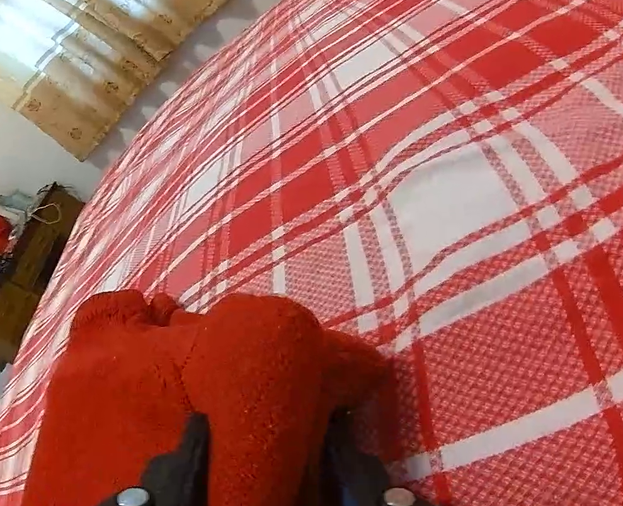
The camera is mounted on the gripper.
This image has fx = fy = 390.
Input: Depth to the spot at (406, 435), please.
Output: 3.8 in
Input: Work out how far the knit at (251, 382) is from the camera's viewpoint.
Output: 3.7 in
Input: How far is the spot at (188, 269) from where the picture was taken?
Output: 9.5 in
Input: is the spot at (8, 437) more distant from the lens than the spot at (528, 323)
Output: yes
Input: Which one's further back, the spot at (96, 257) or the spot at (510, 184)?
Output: the spot at (96, 257)
